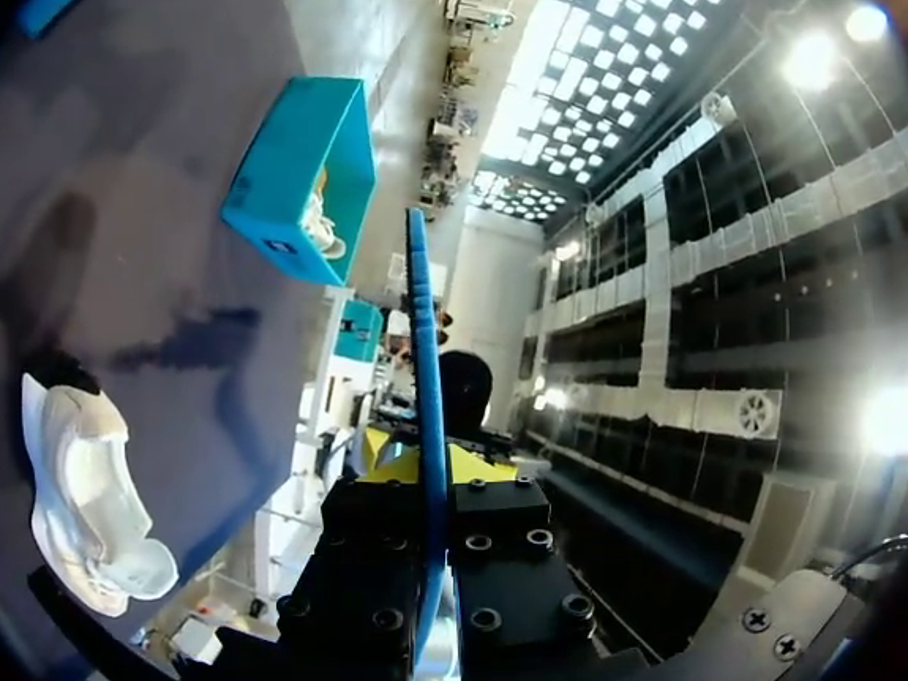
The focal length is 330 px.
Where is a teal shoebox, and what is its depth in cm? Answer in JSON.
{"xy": [362, 326], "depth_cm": 161.1}
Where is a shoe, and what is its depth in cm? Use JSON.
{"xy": [319, 228], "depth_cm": 58.2}
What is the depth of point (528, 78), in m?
5.489
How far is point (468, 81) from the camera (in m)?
6.234
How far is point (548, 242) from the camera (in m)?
8.428
